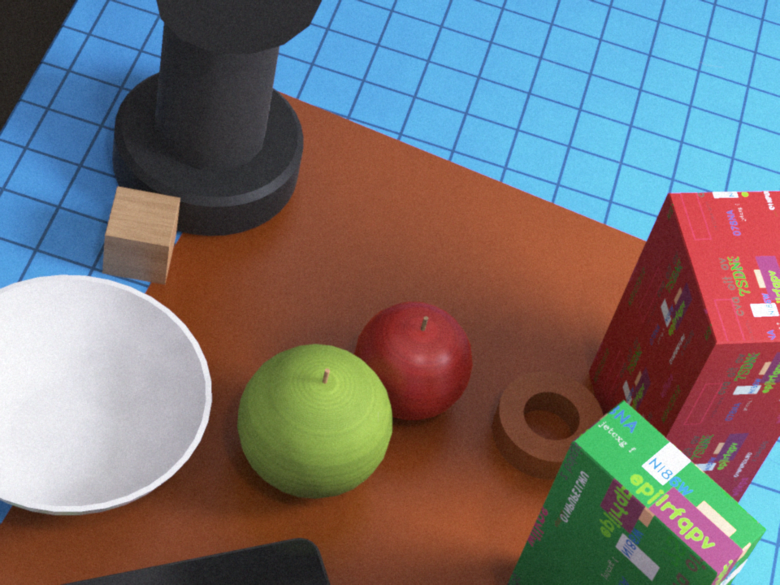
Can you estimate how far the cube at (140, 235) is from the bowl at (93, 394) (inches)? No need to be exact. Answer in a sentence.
The segment joining the bowl at (93, 394) and the cube at (140, 235) has a length of 4 inches.
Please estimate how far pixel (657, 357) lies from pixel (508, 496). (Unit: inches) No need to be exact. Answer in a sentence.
Measured in 3D, the distance from pixel (657, 357) to pixel (508, 496) is 5 inches.
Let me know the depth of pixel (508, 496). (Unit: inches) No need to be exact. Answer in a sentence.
The scene depth at pixel (508, 496) is 40 inches.
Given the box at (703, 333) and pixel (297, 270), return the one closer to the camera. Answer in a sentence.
Of the box at (703, 333) and pixel (297, 270), the one in front from the camera's view is the box at (703, 333).
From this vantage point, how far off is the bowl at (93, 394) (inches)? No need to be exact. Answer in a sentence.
The scene depth at the bowl at (93, 394) is 39 inches.
